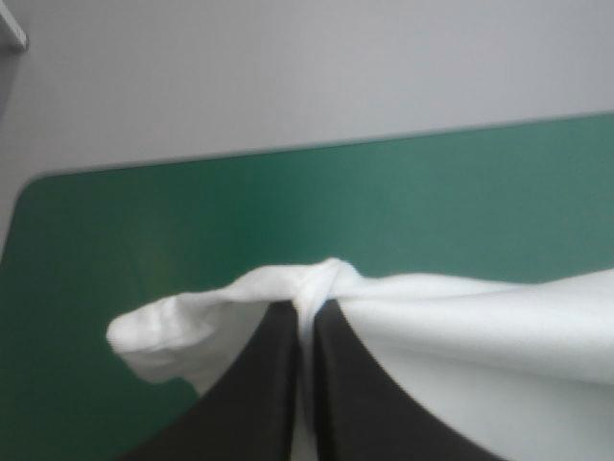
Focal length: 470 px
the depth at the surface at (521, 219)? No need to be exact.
473 mm
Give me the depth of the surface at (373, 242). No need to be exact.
477 mm
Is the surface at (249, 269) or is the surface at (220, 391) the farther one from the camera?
The surface at (249, 269)
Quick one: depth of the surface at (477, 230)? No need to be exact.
472 mm
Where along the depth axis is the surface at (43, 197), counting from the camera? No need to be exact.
543 mm
